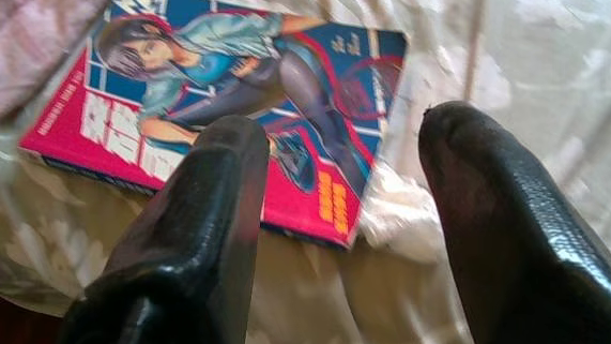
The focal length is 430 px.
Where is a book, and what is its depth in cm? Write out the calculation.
Position in the image: (172, 60)
Endpoints: (77, 57), (379, 143)
Span in the image = √((379 − 77)² + (143 − 57)²) = 314 px
True span ≈ 20.5 cm
Depth = focal length × true span ÷ span in the image = 430 × 20.5 ÷ 314 = 28.1 cm
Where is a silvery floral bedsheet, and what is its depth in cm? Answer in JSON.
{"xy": [550, 28], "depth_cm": 31.8}
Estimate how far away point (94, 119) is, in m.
0.262
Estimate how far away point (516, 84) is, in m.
0.295
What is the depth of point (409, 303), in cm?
24.1
